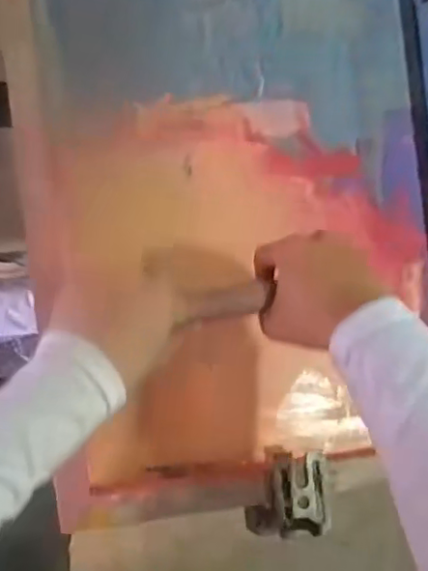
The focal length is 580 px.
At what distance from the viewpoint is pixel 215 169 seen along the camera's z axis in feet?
1.996

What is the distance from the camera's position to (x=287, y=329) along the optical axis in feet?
1.549

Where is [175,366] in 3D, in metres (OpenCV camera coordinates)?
(-0.039, 0.082, 0.561)

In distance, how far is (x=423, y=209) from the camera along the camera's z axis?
0.661 m

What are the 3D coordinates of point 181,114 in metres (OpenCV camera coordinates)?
(-0.036, -0.159, 0.606)

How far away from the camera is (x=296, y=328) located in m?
0.470

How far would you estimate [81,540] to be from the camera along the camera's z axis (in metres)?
1.256

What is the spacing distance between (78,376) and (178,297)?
0.104 meters

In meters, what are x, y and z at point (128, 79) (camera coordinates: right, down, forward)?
(-0.087, -0.190, 0.595)

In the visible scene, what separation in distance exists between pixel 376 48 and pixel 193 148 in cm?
22.6

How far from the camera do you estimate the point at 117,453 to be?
1.756 ft

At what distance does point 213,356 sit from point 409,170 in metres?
0.287

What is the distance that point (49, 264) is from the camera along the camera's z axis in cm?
53.0

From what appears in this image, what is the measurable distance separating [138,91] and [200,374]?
278 mm

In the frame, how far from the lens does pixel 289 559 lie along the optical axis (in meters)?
1.563

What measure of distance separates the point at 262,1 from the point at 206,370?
1.239 feet

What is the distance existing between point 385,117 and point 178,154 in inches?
8.84

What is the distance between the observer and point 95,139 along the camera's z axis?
0.571 meters
